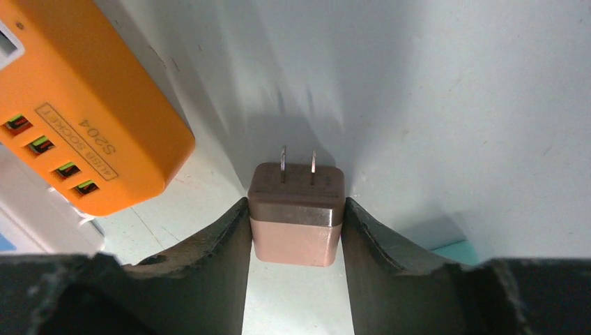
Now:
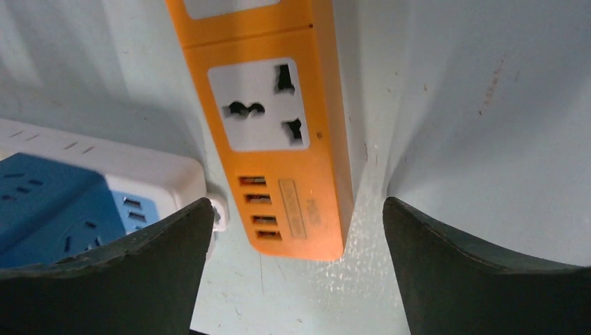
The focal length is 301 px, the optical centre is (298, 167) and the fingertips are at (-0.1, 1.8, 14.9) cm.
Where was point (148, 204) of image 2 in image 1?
out of view
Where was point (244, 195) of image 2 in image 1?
[22, 146]
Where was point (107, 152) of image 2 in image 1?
out of view
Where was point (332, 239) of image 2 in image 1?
[141, 162]
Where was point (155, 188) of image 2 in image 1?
out of view
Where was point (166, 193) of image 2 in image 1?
out of view
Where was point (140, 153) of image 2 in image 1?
out of view
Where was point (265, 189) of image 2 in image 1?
[34, 128]
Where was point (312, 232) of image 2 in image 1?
[116, 163]
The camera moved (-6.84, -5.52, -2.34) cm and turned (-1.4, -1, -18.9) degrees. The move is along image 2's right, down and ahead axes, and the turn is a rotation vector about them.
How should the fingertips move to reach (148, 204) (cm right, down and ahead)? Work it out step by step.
Same point in image 1: out of view, so can't triangulate
Estimated depth ≈ 16.0 cm
Right of the camera = (x - centre x) * depth / focal length = (148 - 298) * 16.0 / 301 = -8.0 cm
Down from the camera = (y - centre y) * depth / focal length = (204 - 167) * 16.0 / 301 = 2.0 cm
Offset = (right, down, depth) - fingertips = (-8.0, 2.0, 16.0) - (-0.1, 1.8, 14.9) = (-7.9, 0.2, 1.1) cm
Between the fingers? no
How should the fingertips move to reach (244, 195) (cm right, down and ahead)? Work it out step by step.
Same point in image 1: (22, 146)
Lens distortion: small
Corrected for the turn = (22, 146) rotated by (1.4, 1, 18.9) degrees = (52, 52)
Shift in x = 52 - 244 = -192 px
Pixels from centre = 52 - 298 = -246 px
Depth = (focal length * move right - pixels from centre * move ahead) / shift = (301 * (-6.84) - (-246) * (-2.34)) / (-192) = (-2058.84 - 575.64) / (-192) = -2634.48 / (-192) = 13.7 cm
Right of the camera = (x - centre x) * depth / focal length = (244 - 298) * 13.7 / 301 = -2.5 cm
Down from the camera = (y - centre y) * depth / focal length = (195 - 167) * 13.7 / 301 = 1.3 cm
Offset = (right, down, depth) - fingertips = (-2.5, 1.3, 13.7) - (-0.1, 1.8, 14.9) = (-2.4, -0.5, -1.2) cm
Between the fingers? maybe
